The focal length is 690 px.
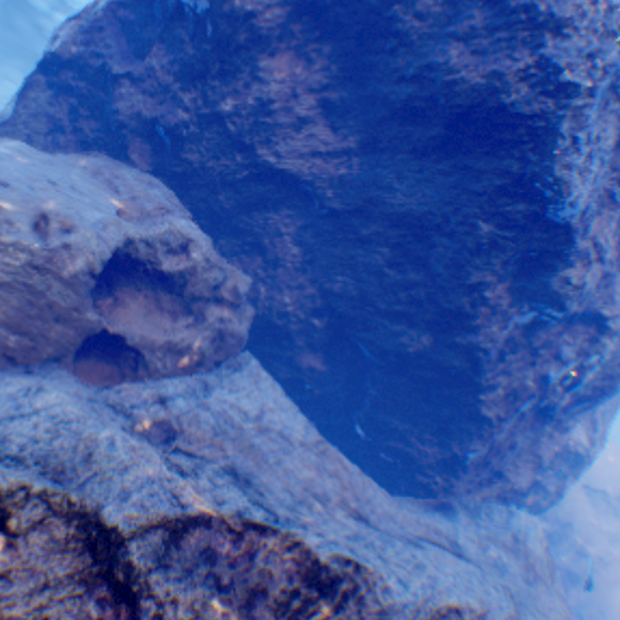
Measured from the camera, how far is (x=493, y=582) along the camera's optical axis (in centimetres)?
555

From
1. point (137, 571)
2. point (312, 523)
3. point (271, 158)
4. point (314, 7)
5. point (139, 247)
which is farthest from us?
point (271, 158)

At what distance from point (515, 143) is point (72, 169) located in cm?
380

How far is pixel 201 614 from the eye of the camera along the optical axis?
136 inches

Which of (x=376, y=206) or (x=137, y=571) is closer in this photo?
(x=137, y=571)

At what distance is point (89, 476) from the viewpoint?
3.44m

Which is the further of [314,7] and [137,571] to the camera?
[314,7]

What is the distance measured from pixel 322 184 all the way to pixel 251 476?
3.11 meters

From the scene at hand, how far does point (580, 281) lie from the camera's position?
6463mm

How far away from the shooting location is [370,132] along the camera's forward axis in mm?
6544

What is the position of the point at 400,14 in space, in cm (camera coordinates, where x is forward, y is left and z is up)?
(598, -78, 259)

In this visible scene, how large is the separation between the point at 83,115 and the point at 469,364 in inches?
180

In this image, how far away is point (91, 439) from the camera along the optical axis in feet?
11.9

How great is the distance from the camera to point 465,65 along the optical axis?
580 cm

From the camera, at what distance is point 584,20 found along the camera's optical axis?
5.60 meters

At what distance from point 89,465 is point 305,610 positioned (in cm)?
128

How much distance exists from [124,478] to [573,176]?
428 centimetres

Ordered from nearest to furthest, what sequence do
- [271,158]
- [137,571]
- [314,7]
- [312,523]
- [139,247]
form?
1. [137,571]
2. [312,523]
3. [139,247]
4. [314,7]
5. [271,158]

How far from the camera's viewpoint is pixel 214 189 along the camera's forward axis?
275 inches

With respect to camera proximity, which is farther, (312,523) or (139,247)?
(139,247)

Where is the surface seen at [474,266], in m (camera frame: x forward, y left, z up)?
(6.51, -1.37, 0.43)

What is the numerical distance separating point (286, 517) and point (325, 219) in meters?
3.49

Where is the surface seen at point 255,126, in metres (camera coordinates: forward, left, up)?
(6.58, 0.53, 1.79)
